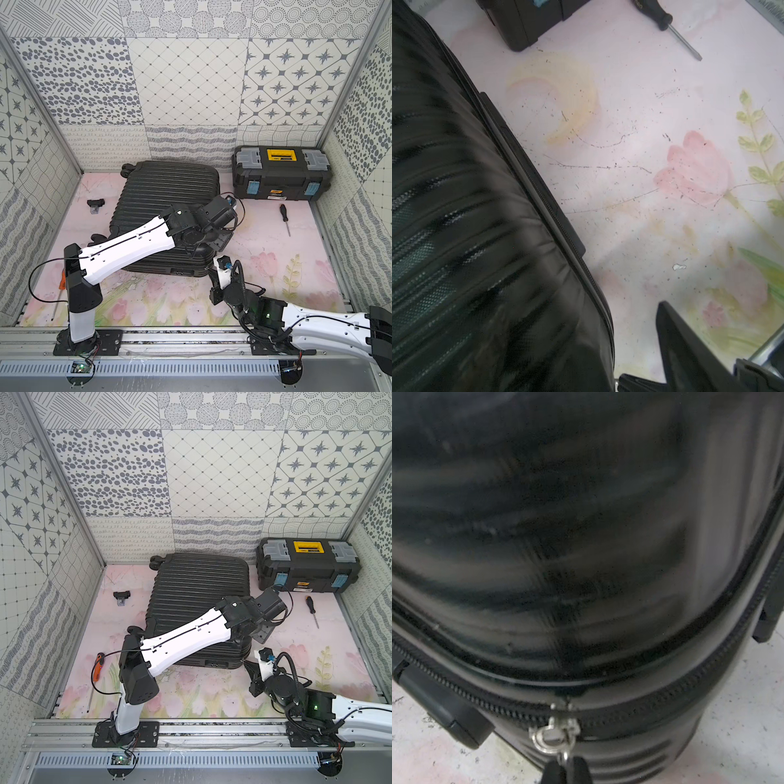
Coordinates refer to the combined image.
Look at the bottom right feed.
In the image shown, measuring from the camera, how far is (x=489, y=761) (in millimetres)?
217

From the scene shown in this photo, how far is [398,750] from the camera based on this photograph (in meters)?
0.229

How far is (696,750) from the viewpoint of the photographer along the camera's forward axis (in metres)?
0.207

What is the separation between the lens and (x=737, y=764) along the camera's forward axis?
0.201 metres

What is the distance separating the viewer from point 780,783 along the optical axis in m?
0.194

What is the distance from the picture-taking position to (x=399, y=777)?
0.218 meters

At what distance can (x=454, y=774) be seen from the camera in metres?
0.215

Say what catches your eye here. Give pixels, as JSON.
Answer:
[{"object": "zippers", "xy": [687, 691]}]
